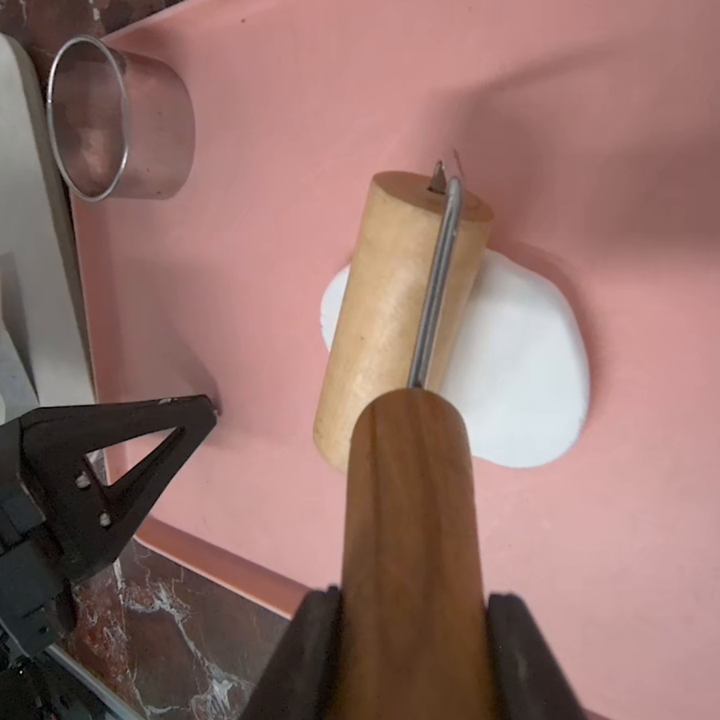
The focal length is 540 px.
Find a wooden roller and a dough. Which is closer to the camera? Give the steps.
Wooden roller: at (404, 210), depth ~ 15.0 cm
Dough: at (516, 380), depth ~ 18.4 cm
Compare the depths: 15.0 < 18.4
Closer: wooden roller
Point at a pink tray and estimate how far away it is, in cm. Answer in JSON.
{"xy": [686, 27], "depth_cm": 14.9}
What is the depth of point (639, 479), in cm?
17.3
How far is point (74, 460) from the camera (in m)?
0.236
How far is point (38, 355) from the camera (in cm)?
39.7
